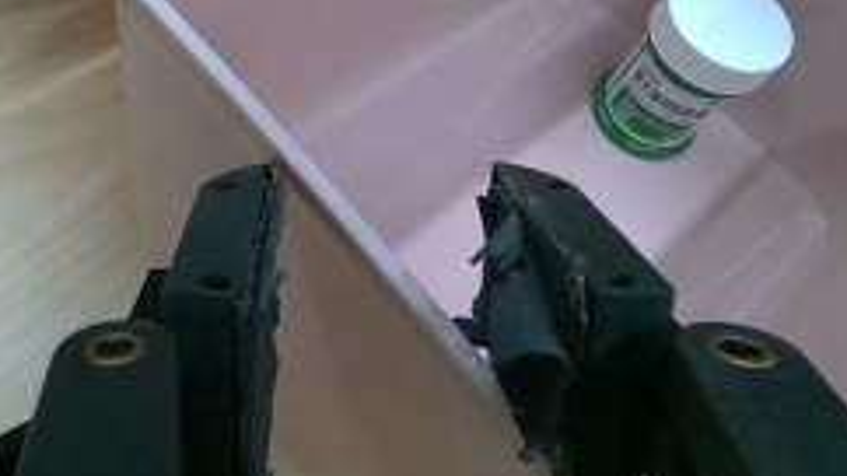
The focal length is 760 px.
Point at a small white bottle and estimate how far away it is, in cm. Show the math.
Location: (712, 50)
Edges: (647, 24), (722, 99)
Span in the image = √((722 − 647)² + (99 − 24)²) = 106 px
True span ≈ 3.2 cm
Depth = focal length × true span / span in the image = 760 × 3.2 / 106 = 22.9 cm
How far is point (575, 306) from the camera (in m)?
0.077
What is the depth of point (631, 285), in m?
0.075
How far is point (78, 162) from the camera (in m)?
0.236
